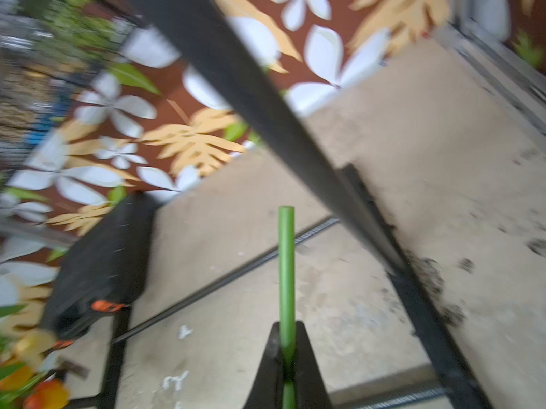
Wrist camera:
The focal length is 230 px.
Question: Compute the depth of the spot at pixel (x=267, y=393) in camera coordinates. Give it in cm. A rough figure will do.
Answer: 6 cm

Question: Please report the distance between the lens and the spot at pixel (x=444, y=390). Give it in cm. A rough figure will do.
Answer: 18 cm

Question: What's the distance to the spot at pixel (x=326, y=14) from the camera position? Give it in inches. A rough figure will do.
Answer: 15 in

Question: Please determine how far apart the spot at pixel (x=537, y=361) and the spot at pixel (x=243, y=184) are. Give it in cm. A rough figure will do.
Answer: 45 cm

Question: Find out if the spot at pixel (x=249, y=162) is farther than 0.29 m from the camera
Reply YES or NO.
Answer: YES

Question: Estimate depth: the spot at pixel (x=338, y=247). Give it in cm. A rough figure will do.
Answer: 31 cm

